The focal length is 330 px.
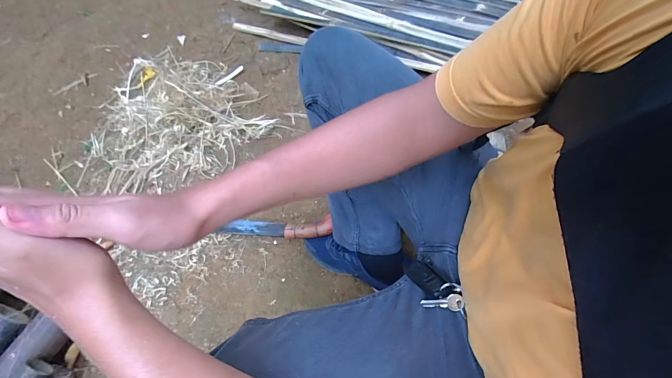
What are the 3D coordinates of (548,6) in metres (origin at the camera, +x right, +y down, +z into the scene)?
(0.156, -0.134, 0.246)

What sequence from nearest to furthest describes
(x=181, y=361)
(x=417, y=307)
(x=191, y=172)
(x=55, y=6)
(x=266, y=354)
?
(x=181, y=361) < (x=266, y=354) < (x=417, y=307) < (x=191, y=172) < (x=55, y=6)

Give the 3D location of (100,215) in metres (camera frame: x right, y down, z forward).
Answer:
(-0.155, 0.018, 0.220)

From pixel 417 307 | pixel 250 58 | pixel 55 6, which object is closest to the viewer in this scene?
pixel 417 307

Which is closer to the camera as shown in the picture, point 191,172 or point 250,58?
point 191,172

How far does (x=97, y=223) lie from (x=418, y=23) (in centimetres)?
102.7

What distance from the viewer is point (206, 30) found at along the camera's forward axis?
122.4 centimetres

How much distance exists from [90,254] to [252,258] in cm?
58.9

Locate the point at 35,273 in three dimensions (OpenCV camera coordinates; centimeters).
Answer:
(-18.5, 5.2, 20.6)

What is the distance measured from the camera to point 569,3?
9.11 inches

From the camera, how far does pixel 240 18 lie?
1225 mm

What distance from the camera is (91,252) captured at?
224 millimetres

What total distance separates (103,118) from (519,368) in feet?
4.09

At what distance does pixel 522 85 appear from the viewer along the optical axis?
272 mm

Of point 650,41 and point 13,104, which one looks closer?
point 650,41

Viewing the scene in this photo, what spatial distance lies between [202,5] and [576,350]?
1549 mm

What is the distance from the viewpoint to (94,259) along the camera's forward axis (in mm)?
224

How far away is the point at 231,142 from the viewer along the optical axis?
0.94m

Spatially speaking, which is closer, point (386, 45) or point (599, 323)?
point (599, 323)

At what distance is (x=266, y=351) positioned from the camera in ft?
1.06

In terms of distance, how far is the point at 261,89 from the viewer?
103.8cm

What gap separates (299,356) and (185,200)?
185 millimetres

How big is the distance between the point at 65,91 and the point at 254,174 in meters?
1.25
